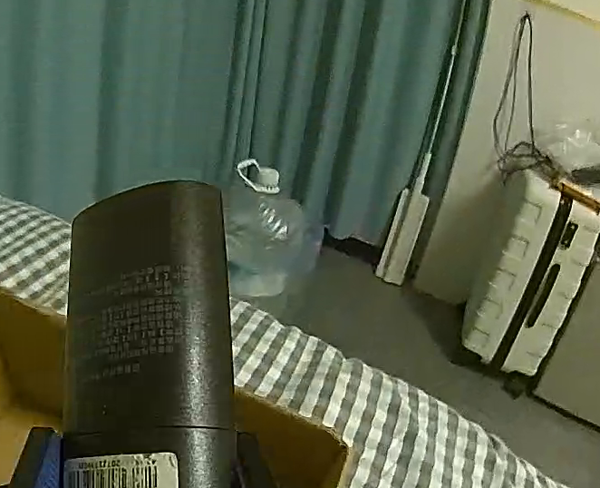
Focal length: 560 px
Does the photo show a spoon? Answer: No.
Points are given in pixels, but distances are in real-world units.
How far apart, point to point, are the spot at pixel (300, 111) and the spot at pixel (51, 74)? Reply in plain English. Answer: The distance separating the spot at pixel (300, 111) and the spot at pixel (51, 74) is roughly 1.06 m.
Can the camera see the black cylindrical bottle right now? Answer: Yes.
